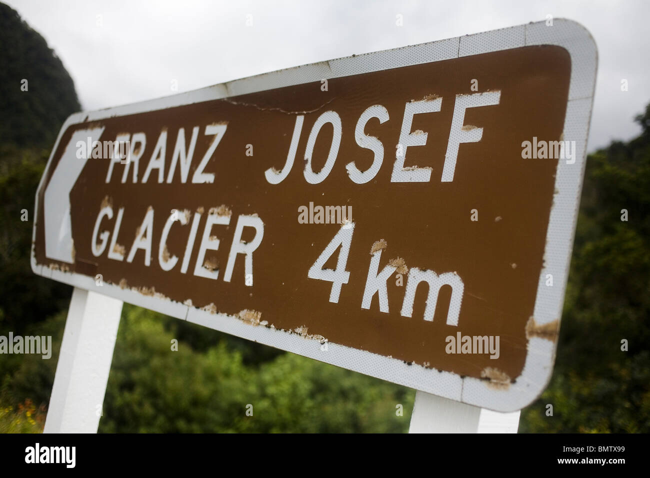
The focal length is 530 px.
the white letter at (464,130) range from camera - 90.9 cm
